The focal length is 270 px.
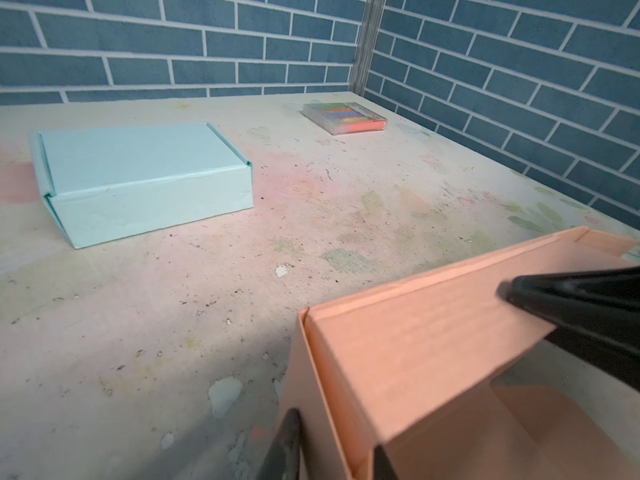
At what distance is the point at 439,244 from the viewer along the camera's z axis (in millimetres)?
306

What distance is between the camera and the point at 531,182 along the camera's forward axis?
0.516m

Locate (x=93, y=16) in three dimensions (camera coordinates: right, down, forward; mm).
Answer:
(-313, -288, 404)

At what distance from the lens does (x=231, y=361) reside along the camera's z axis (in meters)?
0.168

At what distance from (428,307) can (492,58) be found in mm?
686

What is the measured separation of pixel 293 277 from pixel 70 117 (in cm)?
37.8

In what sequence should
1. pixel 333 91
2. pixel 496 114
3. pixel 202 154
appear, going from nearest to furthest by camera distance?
1. pixel 202 154
2. pixel 496 114
3. pixel 333 91

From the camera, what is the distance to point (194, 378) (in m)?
0.157

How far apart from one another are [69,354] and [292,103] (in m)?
0.545

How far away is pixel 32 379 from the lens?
0.468 feet

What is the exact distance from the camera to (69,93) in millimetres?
423

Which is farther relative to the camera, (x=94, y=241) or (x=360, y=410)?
(x=94, y=241)

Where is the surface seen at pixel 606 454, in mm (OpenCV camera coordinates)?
(183, 127, 159)

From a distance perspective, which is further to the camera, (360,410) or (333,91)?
(333,91)

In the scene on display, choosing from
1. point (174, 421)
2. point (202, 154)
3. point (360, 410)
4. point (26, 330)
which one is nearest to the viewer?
point (360, 410)

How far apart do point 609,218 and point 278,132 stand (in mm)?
580

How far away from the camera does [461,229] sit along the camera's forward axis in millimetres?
339

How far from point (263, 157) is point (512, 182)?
1.449ft

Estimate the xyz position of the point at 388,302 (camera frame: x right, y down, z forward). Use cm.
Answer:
(2.2, 1.9, 8.7)

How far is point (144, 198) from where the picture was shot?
0.733 feet

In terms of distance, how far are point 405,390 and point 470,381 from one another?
1.9cm

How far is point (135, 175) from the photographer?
0.728 feet

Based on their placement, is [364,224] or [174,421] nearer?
[174,421]
